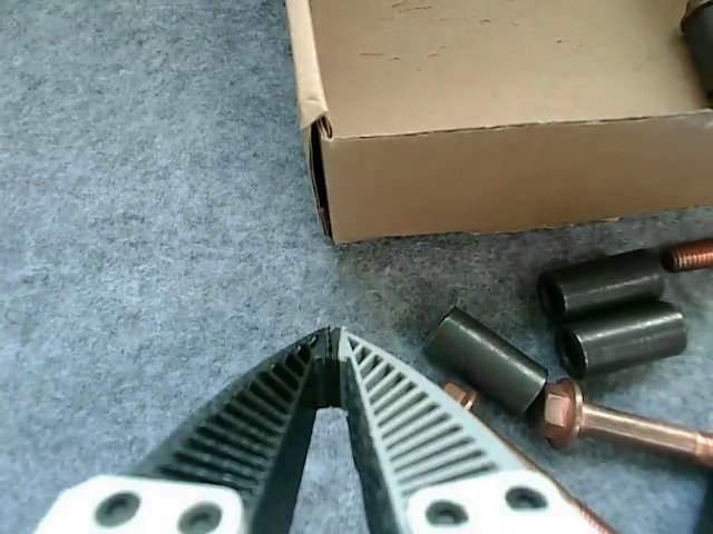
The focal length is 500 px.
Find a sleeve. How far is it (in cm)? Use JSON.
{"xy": [488, 358], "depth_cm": 14.7}
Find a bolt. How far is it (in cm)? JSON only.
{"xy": [624, 423], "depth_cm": 14.3}
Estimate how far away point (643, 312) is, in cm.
15.1
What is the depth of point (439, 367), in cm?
16.1
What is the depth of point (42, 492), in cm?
14.9
